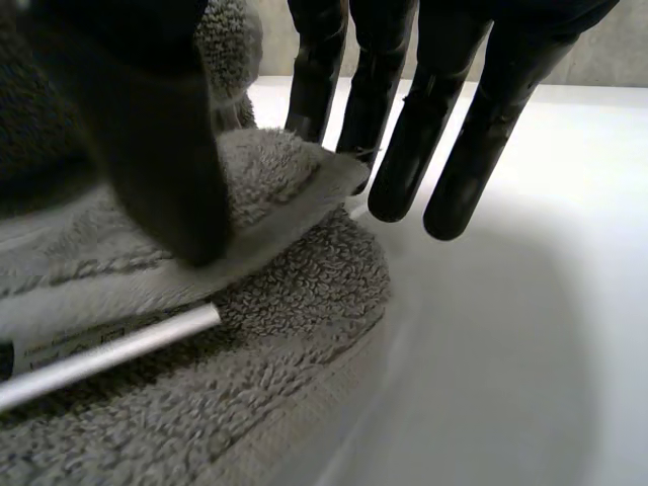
I'd like the distance from the camera to the point at (x=613, y=25).
[A] 29.3cm [B] 45.4cm
B
The point at (x=630, y=22) and the point at (x=613, y=25): distance?
[A] 1.5cm [B] 3.0cm
A
depth of the point at (x=630, y=22)
[A] 44.5cm [B] 81.5cm
A
